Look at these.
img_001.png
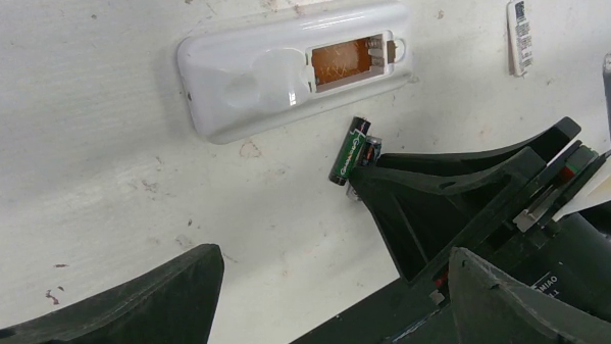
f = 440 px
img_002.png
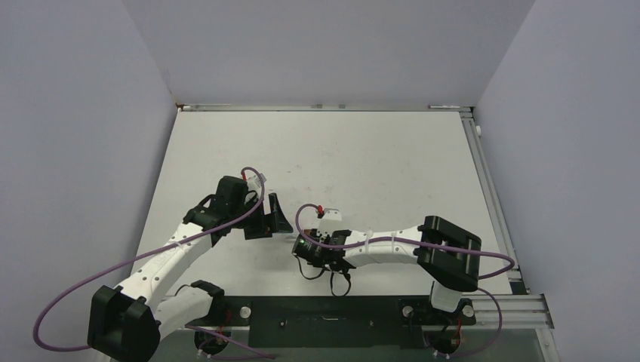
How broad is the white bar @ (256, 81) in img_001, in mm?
I'd say 48 millimeters.
